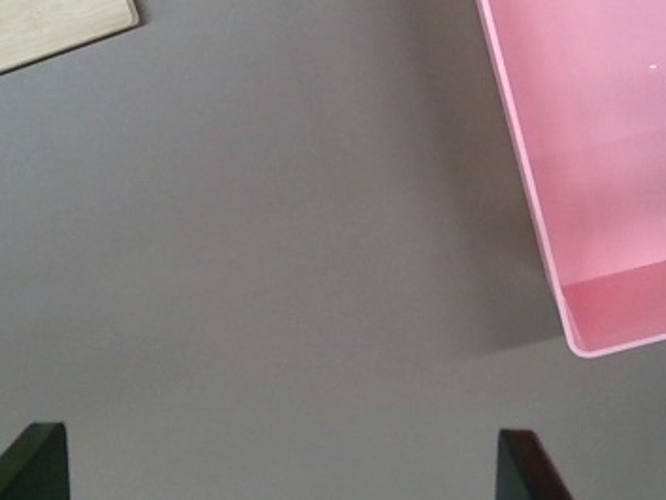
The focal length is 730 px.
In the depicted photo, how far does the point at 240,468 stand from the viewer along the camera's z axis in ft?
2.192

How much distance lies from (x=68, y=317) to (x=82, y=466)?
0.475 ft

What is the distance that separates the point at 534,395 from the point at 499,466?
50.0 cm

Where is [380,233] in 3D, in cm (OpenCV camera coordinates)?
(3.8, -1.5, 59.1)

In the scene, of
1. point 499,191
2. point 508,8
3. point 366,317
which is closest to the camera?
point 508,8

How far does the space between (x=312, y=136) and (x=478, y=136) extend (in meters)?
0.129

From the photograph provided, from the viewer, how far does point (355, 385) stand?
635 millimetres

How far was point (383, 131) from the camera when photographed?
56.5 cm

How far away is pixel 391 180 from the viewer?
0.576m

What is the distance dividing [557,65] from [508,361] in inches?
9.68

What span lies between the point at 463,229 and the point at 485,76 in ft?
0.401

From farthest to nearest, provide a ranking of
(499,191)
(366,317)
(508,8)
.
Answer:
1. (366,317)
2. (499,191)
3. (508,8)

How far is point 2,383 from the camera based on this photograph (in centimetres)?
65.7

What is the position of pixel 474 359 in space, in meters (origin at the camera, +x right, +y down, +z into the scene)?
(0.118, 0.090, 0.620)

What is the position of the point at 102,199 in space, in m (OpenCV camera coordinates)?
(-0.188, -0.042, 0.597)

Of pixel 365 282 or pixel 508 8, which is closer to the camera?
pixel 508 8

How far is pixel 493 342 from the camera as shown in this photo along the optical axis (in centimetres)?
61.4

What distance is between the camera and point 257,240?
60.0 centimetres

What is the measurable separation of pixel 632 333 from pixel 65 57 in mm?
469

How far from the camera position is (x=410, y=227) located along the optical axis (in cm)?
58.8

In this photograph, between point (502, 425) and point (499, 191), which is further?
point (502, 425)

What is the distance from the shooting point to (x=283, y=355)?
63.1cm

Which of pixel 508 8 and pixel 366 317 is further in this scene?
pixel 366 317
